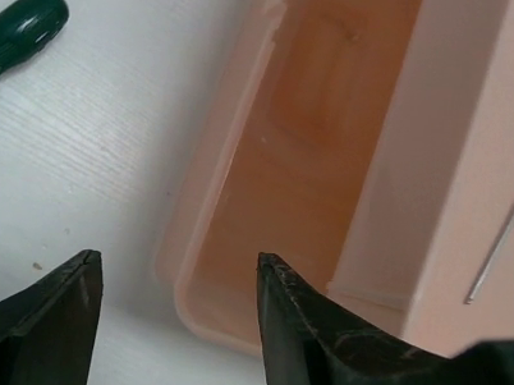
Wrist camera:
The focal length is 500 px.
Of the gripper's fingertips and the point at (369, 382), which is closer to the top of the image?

the gripper's fingertips

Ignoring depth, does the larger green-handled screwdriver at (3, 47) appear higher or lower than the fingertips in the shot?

higher

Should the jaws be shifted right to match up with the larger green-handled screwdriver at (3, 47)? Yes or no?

no

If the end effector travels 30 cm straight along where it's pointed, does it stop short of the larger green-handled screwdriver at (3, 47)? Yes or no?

no

